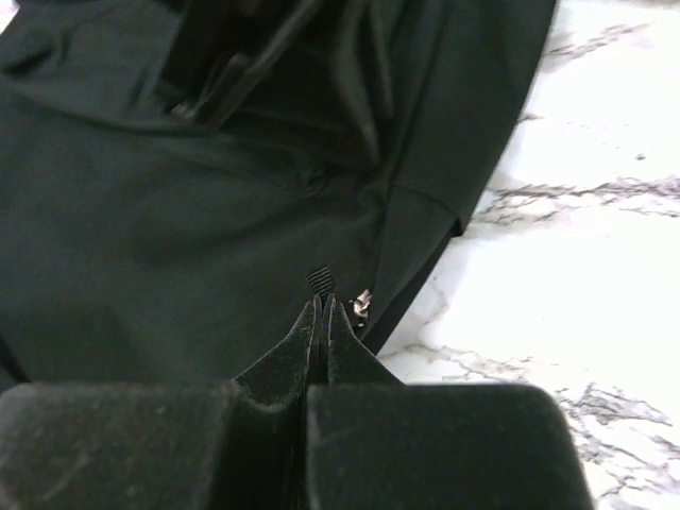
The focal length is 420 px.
Depth to the point at [502, 350], please. I need it in cm. Reply in plain English.
Seen from the camera, the point at [502, 350] lies at a depth of 23.5 cm.
Estimate how far from the lens the point at [321, 354] is. I need it in cm. Reply in plain English.
The depth of the point at [321, 354] is 9.8 cm.
If I'm looking through this camera, how far away is the point at [456, 304]? I need it in cm. Reply in plain English.
The distance between the lens and the point at [456, 304] is 24.8 cm.
I'm wondering how far the point at [502, 350] is from the point at [321, 354]. I need it in cm. Reply in plain English.
The vector from the point at [321, 354] to the point at [502, 350] has a length of 16.9 cm.
